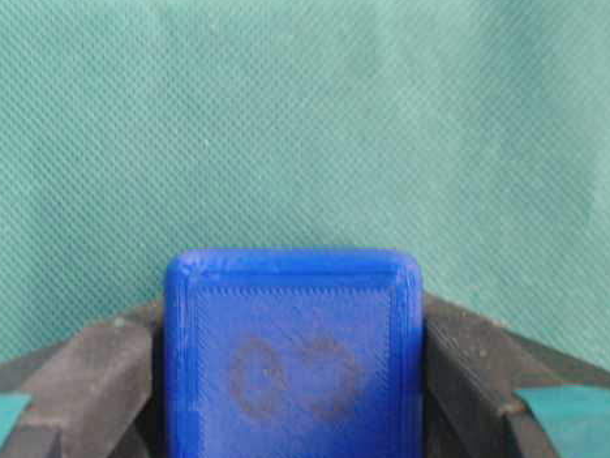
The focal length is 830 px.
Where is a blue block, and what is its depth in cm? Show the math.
Pixel: (292, 371)
Edge pixels: (164, 371), (421, 371)
Apparent size = 421 − 164 = 257 px
True size ≈ 4.0 cm
Distance from the camera = focal length × true size ÷ apparent size = 830 × 4.0 ÷ 257 = 12.9 cm
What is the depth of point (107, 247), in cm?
17.4
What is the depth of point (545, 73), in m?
0.171
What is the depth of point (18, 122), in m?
0.171
